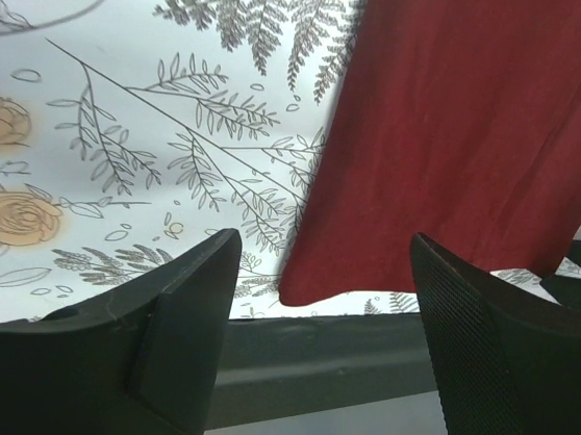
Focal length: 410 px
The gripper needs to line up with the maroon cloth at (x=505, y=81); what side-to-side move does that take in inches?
Should be 3.3 inches right.
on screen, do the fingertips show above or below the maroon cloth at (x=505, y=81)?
In the 2D image, the fingertips are below the maroon cloth at (x=505, y=81).
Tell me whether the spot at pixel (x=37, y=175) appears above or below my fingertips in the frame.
In the frame, the spot at pixel (x=37, y=175) is above the fingertips.
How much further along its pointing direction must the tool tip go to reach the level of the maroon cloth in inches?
Looks like 3.1 inches.
